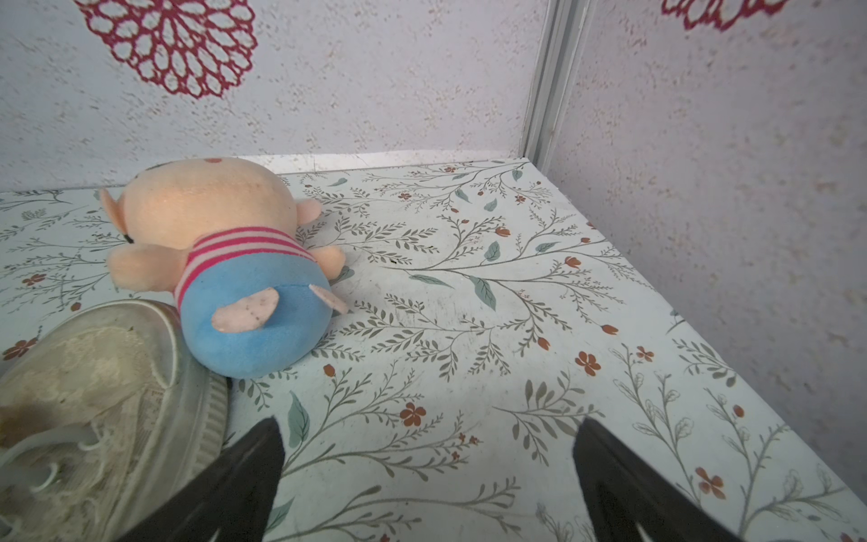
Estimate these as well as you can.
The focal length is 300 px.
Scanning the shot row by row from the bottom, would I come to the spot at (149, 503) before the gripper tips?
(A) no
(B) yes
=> B
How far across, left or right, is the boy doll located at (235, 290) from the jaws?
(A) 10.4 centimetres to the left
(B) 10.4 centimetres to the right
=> A
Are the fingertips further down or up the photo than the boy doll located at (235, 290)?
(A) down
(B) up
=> A
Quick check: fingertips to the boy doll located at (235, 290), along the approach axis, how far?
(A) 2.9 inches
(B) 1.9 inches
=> A
